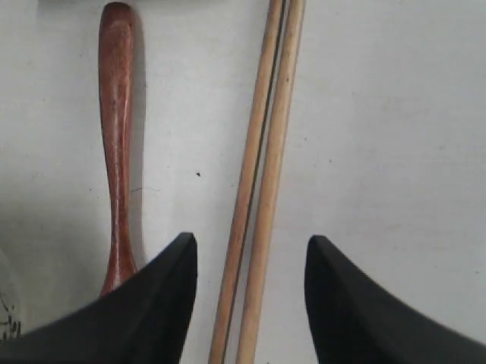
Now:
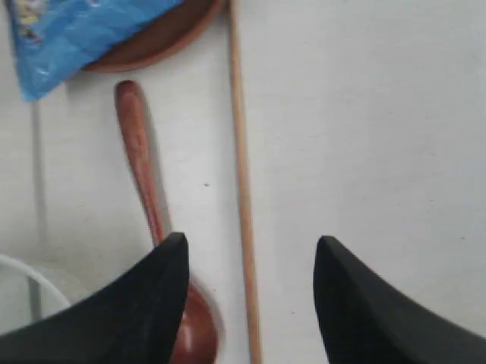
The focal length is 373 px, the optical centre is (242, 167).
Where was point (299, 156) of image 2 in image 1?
[329, 168]
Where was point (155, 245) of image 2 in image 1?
[114, 235]
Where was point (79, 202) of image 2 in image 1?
[25, 152]
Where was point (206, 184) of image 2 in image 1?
[197, 173]
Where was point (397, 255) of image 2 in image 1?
hidden
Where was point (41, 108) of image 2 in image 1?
out of view
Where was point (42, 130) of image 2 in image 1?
out of view
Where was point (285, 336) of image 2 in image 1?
out of view
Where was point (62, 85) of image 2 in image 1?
out of view
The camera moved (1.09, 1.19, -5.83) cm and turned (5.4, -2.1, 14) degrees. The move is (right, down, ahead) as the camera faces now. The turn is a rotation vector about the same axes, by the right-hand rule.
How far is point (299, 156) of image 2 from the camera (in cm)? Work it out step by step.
In image 1: (329, 168)
Lens distortion: small
Corrected for the turn = (329, 168) rotated by (-5.4, 2.1, -14) degrees = (346, 180)
Disparity in x = 346 - 299 = 47 px
Pixels from centre = 346 - 242 = 104 px
Depth = (focal length * move right - pixels from centre * move ahead) / disparity = (373 * 1.09 - 104 * (-5.83)) / 47 = (406.57 - (-606.32)) / 47 = 1012.89 / 47 = 21.6 cm
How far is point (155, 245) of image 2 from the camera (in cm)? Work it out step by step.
In image 1: (114, 235)
Lens distortion: small
Corrected for the turn = (114, 235) rotated by (-5.4, 2.1, -14) degrees = (151, 299)
Disparity in y = 299 - 245 = 54 px
Pixels from centre = 299 - 167 = 132 px
Depth = (focal length * move down - pixels from centre * move ahead) / disparity = (373 * 1.19 - 132 * (-5.83)) / 54 = (443.87 - (-769.56)) / 54 = 1213.43 / 54 = 22.5 cm
